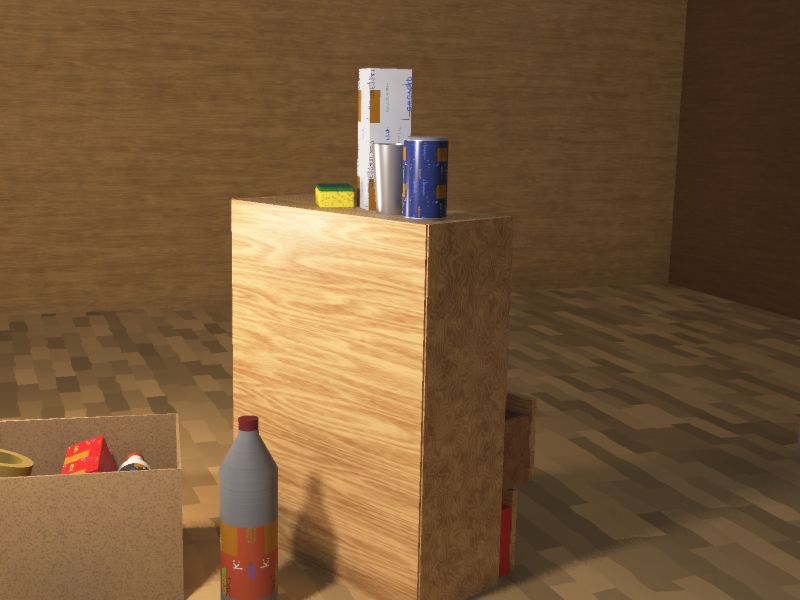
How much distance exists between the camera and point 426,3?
416.2 centimetres

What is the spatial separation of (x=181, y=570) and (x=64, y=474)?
23.8cm

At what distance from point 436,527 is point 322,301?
397 mm

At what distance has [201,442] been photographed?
96.94 inches

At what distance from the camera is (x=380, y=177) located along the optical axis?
5.371ft

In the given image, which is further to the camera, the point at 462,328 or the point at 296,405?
the point at 296,405

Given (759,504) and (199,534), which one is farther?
(759,504)

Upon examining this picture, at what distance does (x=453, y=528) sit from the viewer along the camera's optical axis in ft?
5.466

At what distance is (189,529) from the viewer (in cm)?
196.7

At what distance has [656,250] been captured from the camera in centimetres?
474.7

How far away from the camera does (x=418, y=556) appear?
5.316ft

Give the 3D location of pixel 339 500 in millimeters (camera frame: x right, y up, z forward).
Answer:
(-98, -326, 1737)

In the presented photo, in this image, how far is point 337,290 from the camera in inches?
66.14

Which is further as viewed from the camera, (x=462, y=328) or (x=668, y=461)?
(x=668, y=461)

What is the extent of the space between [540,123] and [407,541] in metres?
3.061

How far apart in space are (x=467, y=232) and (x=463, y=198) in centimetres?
280.1

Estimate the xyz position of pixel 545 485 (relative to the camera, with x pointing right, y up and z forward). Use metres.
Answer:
(0.304, -0.387, 2.231)
